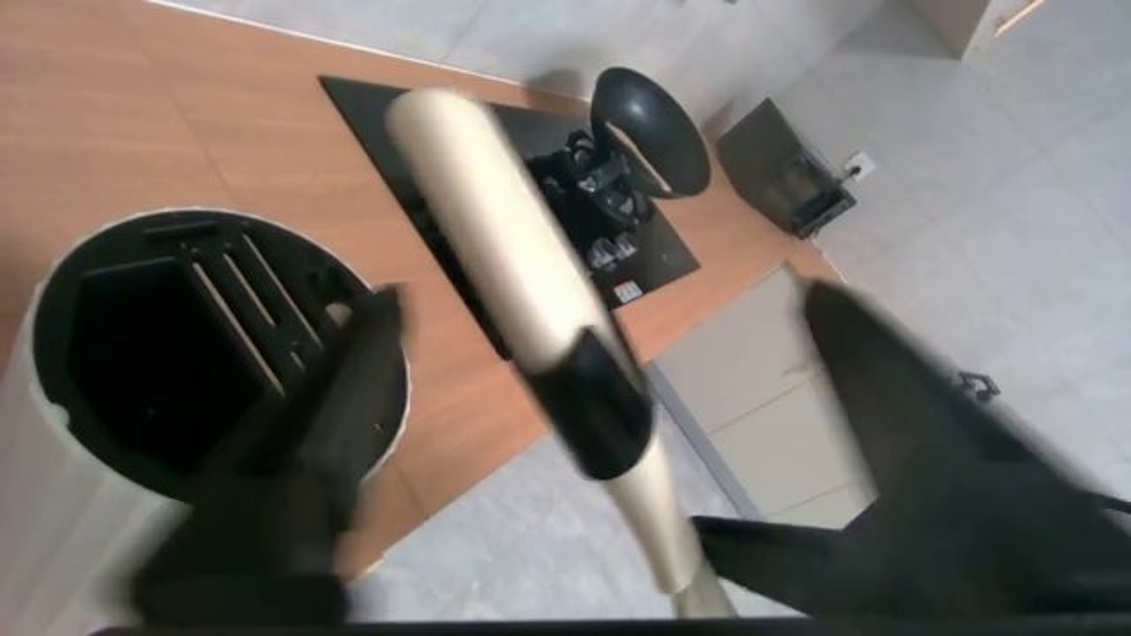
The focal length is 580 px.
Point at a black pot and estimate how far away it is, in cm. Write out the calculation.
Location: (645, 131)
Endpoints: (598, 83), (701, 192)
Apparent size = √((701 − 598)² + (192 − 83)²) = 150 px
Actual size ≈ 25.6 cm
Depth = focal length × actual size / apparent size = 580 × 25.6 / 150 = 99.0 cm
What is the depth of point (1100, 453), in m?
1.515
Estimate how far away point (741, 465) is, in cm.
202.7
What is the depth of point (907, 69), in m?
1.556
